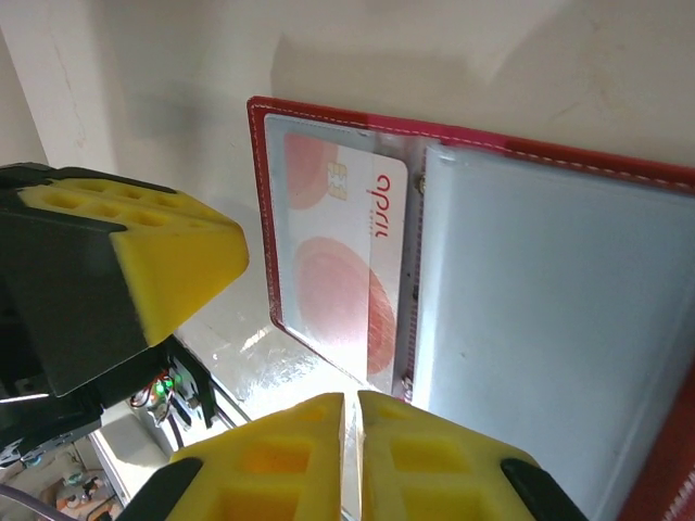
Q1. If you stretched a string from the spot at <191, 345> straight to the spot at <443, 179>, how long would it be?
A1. 30.0 cm

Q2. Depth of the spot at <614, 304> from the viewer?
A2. 8.5 cm

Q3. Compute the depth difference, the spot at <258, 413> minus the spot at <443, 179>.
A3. 18.1 cm

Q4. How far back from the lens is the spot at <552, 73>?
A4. 8.6 cm

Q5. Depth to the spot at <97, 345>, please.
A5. 12.3 cm

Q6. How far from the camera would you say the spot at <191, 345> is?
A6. 34.9 cm

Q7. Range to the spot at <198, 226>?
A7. 13.3 cm

